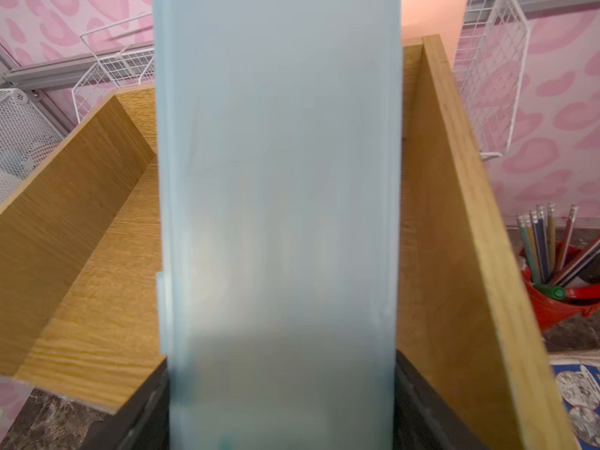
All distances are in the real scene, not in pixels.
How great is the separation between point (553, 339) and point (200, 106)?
0.586m

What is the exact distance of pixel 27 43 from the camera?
1.375 ft

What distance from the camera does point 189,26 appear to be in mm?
69

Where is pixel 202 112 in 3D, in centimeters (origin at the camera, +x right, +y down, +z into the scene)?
(-2.8, -3.0, 7.0)

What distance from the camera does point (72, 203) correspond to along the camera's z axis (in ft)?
0.710

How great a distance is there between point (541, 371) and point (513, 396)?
0.011 meters

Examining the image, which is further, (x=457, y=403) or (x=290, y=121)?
(x=457, y=403)

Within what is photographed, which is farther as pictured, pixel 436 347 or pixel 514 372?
pixel 436 347

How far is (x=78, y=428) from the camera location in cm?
43.7

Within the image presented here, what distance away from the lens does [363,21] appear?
0.073 m

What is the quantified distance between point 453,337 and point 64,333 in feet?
0.907

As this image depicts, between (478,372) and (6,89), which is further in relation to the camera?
(6,89)

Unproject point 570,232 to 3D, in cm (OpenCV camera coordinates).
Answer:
(36.6, 0.9, 38.4)

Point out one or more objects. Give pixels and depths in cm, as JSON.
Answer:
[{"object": "light blue pencil case", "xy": [276, 195], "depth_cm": 7.3}, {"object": "wooden shelf", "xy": [92, 273], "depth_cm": 22.2}]

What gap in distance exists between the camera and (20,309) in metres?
0.180

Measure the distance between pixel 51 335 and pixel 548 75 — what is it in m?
0.641

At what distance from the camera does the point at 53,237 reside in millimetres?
202

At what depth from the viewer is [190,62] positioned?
70 millimetres
